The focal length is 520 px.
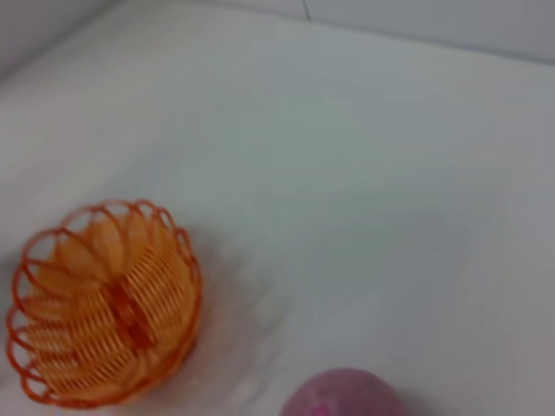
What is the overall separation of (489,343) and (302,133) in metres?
0.241

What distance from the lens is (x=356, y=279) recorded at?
329 mm

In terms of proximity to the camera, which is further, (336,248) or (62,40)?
(62,40)

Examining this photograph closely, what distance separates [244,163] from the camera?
17.69 inches

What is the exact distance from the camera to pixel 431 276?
314 millimetres

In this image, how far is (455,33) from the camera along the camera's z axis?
457mm

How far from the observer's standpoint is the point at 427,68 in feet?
1.506

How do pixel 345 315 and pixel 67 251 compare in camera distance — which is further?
pixel 67 251

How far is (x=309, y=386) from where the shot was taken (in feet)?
0.811

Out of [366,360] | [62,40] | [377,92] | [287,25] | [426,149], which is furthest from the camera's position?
[62,40]

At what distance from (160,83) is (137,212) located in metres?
0.258

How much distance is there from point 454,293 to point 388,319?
1.58 inches

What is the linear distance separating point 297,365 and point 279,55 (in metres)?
0.363

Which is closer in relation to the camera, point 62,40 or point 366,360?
point 366,360

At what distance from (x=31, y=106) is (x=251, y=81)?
1.036 ft

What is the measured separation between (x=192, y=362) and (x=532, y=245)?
0.702ft

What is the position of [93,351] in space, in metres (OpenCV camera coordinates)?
(-0.122, 0.091, 0.339)

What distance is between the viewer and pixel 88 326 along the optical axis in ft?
1.173

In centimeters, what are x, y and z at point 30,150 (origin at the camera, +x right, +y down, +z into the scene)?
(-28.0, -6.6, 58.9)

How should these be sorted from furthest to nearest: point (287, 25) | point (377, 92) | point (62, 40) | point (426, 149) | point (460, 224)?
1. point (62, 40)
2. point (287, 25)
3. point (377, 92)
4. point (426, 149)
5. point (460, 224)

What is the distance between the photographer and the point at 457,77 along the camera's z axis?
43.6cm

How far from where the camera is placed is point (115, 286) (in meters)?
0.380

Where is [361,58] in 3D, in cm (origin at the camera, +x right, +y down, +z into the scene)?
(7.5, -14.5, 50.5)
